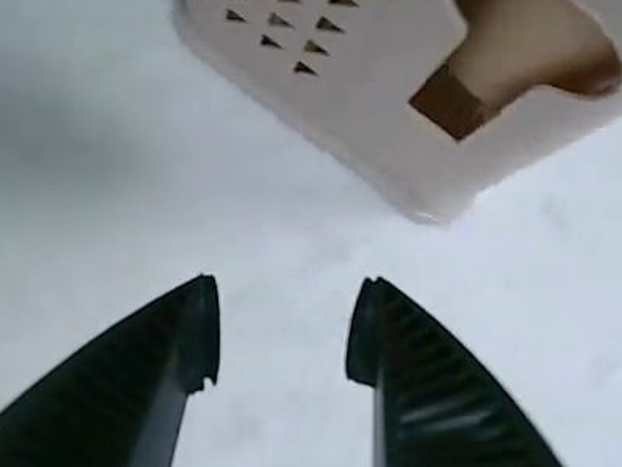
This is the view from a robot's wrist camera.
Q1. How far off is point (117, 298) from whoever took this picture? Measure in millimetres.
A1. 254

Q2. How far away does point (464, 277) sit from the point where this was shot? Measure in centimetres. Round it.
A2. 29

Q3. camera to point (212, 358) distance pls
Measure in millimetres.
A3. 142

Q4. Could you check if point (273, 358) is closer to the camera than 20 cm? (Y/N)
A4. N

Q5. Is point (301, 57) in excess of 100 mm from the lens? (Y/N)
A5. Y

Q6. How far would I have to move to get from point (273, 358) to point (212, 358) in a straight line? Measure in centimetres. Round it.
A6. 12

